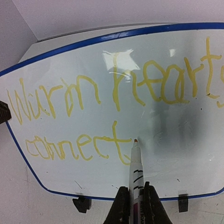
The forward offset of the marker at (135, 168) from the gripper's fingertips along the approach axis is 1.8 centimeters.
In the end effector frame, the vertical misalignment between the approach axis and the marker at (135, 168) is 0.4 centimeters up.
